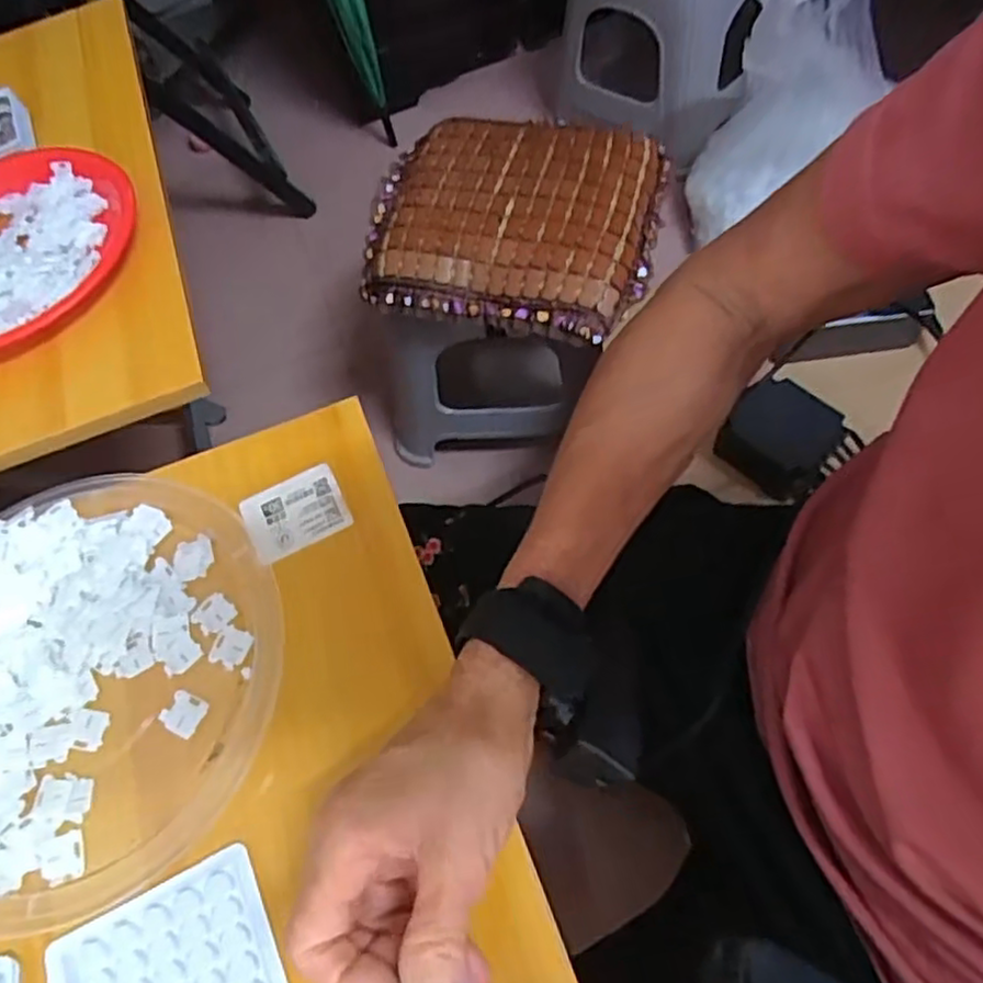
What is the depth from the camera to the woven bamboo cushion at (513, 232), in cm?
81.3
